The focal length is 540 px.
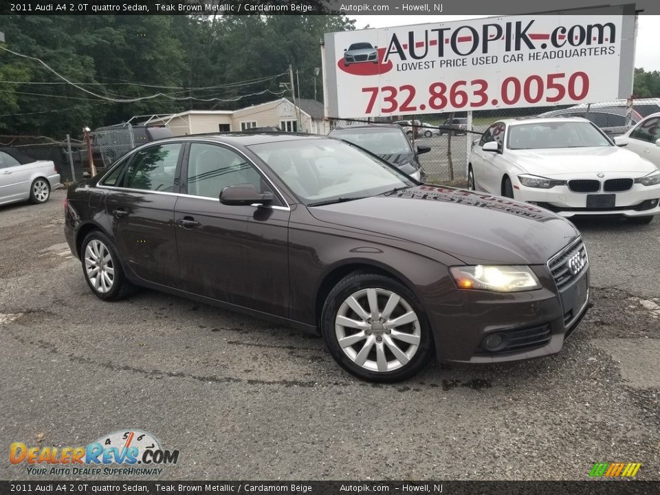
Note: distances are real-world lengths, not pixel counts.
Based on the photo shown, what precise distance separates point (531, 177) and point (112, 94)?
36.8 meters

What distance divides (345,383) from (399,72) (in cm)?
961

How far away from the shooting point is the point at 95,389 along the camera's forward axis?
3.45 m

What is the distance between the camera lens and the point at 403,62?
1160cm

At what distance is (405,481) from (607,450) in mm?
995

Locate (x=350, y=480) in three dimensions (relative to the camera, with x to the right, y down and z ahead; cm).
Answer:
(9, 108, 248)

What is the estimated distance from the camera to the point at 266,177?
383cm

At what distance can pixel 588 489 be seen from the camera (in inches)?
92.0

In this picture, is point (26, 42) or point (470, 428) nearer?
point (470, 428)

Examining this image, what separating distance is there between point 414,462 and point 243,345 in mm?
1801

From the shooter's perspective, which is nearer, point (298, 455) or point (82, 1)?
point (298, 455)

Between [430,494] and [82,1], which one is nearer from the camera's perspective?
[430,494]

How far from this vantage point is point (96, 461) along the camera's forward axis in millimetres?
2734

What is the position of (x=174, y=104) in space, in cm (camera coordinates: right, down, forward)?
(-1379, -1275, 4778)

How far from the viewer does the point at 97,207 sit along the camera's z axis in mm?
5012

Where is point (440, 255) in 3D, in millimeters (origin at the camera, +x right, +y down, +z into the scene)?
(622, 45, 3027)

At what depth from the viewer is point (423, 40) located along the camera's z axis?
11.4 m

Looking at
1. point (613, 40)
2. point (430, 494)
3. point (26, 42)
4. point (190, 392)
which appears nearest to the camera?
point (430, 494)

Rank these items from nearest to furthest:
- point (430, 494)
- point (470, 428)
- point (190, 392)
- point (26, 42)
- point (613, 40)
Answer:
point (430, 494), point (470, 428), point (190, 392), point (613, 40), point (26, 42)

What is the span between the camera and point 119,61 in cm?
3919

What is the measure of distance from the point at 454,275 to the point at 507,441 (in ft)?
2.92

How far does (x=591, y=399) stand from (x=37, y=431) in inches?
123

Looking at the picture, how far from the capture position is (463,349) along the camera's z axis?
3010 millimetres
